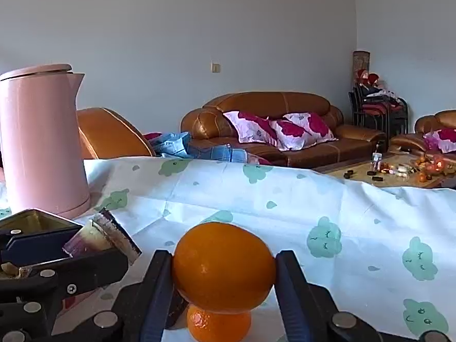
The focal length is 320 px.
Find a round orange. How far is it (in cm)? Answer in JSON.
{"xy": [222, 265], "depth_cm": 10.7}
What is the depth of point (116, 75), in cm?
246.7
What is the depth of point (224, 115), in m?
2.74
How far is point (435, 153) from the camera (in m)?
2.63
